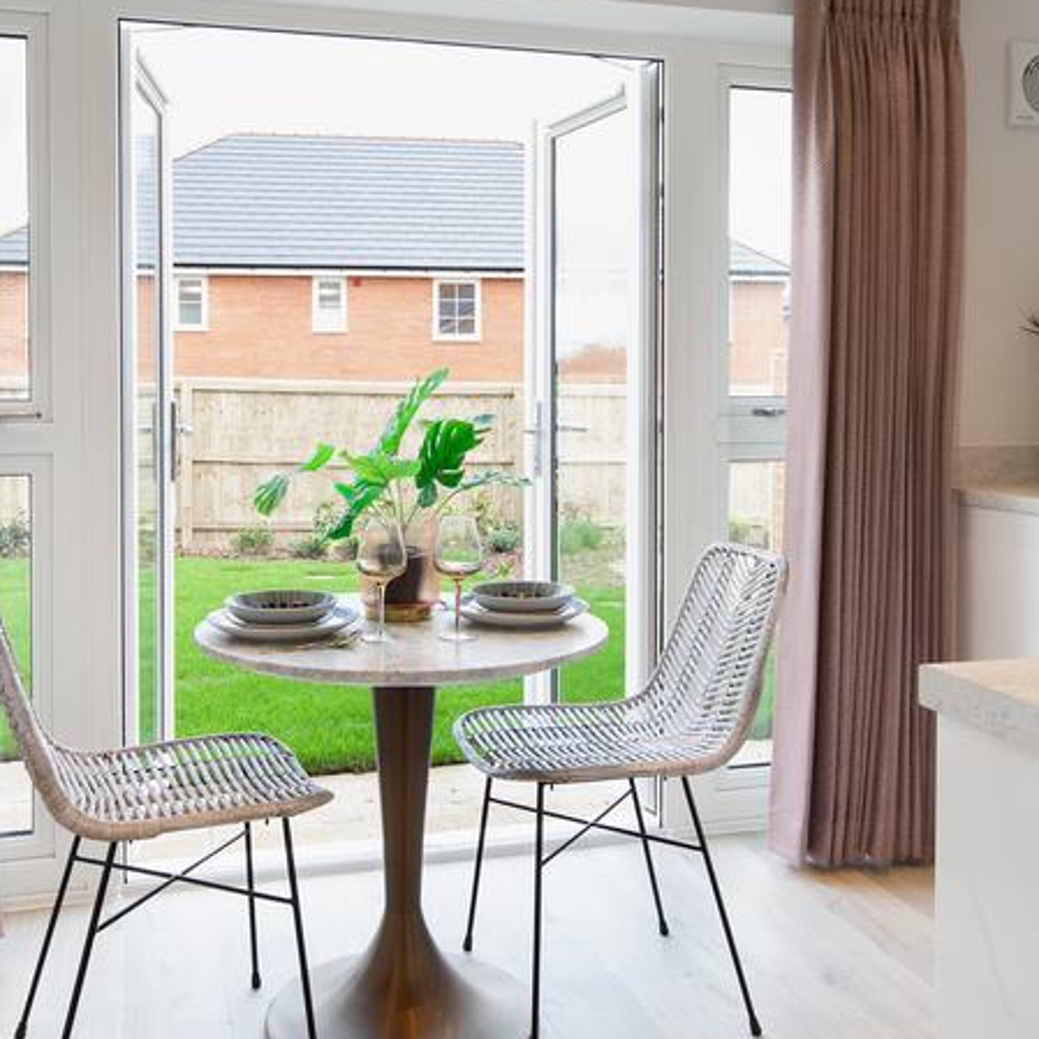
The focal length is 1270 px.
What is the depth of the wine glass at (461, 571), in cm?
243.6
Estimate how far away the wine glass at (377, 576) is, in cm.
238.3
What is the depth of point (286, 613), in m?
2.316
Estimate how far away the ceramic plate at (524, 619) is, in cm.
239.1
